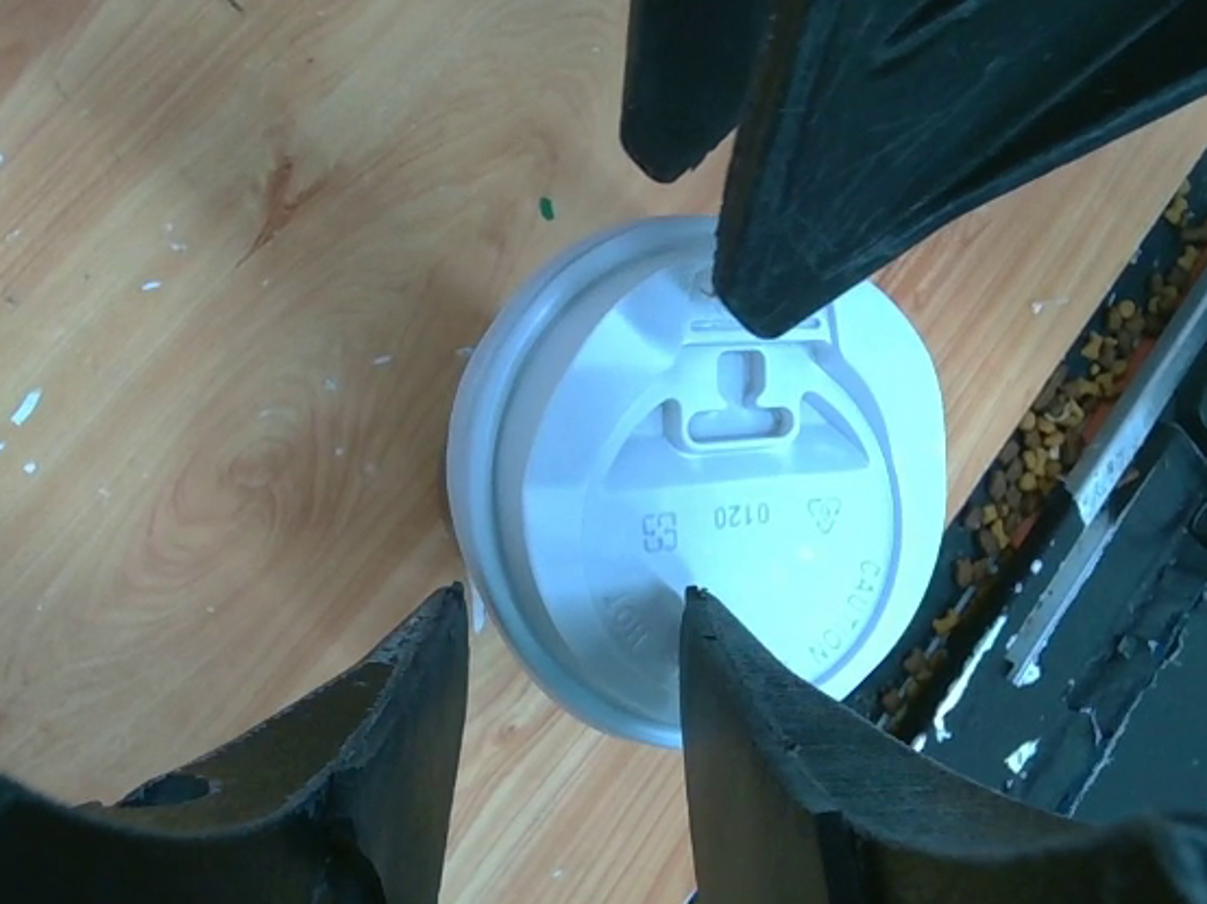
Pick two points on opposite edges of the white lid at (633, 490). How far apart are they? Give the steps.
Actual size ≈ 8.4 cm
Endpoints: (460, 540), (940, 402)
Apparent size = √((940 − 460)² + (540 − 402)²) = 499 px
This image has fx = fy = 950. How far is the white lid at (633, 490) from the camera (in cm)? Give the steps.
Distance from the camera = focal length × actual size ÷ apparent size = 950 × 8.4 ÷ 499 = 16.0 cm
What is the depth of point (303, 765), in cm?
8.1
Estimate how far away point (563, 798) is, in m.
0.252
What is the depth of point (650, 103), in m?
0.152
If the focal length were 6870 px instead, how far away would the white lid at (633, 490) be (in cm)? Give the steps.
Distance from the camera = focal length × actual size ÷ apparent size = 6870 × 8.4 ÷ 499 = 115.6 cm
